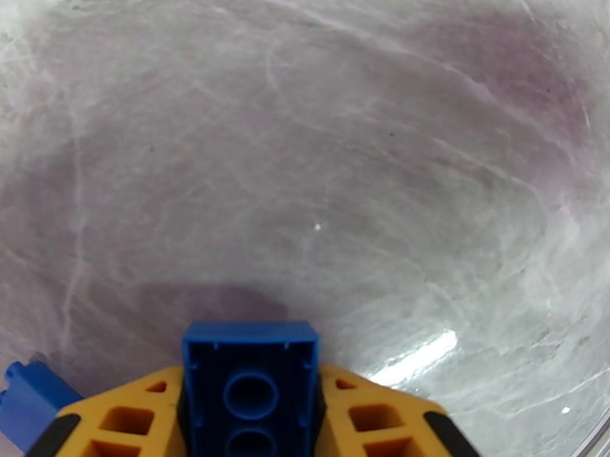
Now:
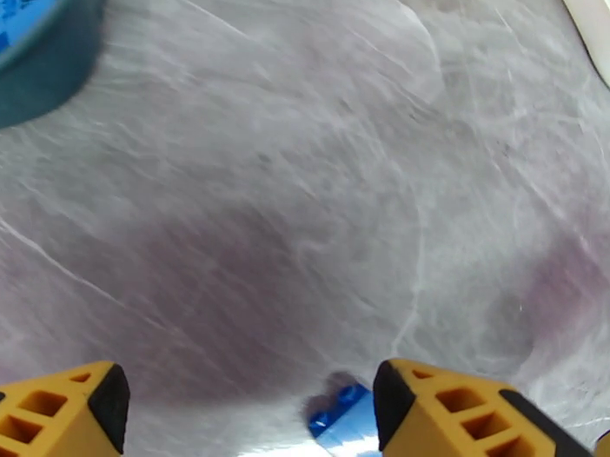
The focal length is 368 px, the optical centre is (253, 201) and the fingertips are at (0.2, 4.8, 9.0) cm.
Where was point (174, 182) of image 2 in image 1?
out of view
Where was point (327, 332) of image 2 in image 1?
out of view
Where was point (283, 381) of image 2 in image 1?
out of view
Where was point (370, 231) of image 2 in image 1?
[15, 165]
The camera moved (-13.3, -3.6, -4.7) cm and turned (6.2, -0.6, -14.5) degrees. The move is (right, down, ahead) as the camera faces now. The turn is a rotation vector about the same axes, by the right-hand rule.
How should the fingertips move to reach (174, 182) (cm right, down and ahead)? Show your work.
Match in image 1: out of view, so can't triangulate
Estimated depth: about 16.1 cm
Right of the camera = (x - centre x) * depth / focal length = (174 - 253) * 16.1 / 368 = -3.5 cm
Down from the camera = (y - centre y) * depth / focal length = (182 - 201) * 16.1 / 368 = -0.8 cm
From the fingertips = (right, down, depth) - fingertips = (-3.5, -0.8, 16.1) - (0.2, 4.8, 9.0) = (-3.7, -5.6, 7.1) cm
Would closing now pinch that exact spot? no
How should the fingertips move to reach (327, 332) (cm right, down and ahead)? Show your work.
Match in image 1: out of view, so can't triangulate
Estimated depth: about 14.9 cm
Right of the camera: about 3.2 cm
Down from the camera: about 5.7 cm
From the fingertips = (right, down, depth) - fingertips = (3.2, 5.7, 14.9) - (0.2, 4.8, 9.0) = (3.0, 0.9, 5.9) cm
Would closing now pinch that exact spot? no
